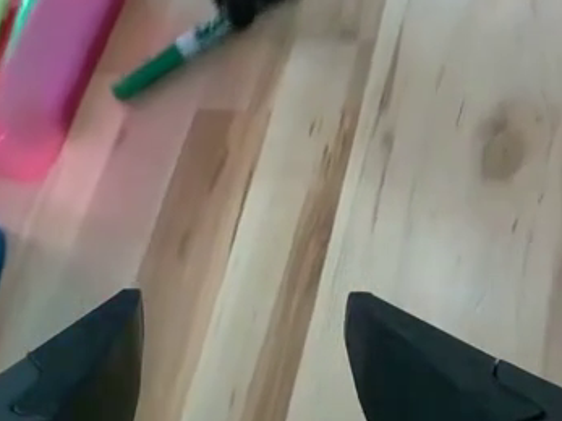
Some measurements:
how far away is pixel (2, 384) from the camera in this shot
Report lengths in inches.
It's 2.4 in away.
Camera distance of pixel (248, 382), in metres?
0.222 m or so.
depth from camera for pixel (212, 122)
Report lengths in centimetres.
About 28.5 cm from the camera.
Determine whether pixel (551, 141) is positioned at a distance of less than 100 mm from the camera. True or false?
False
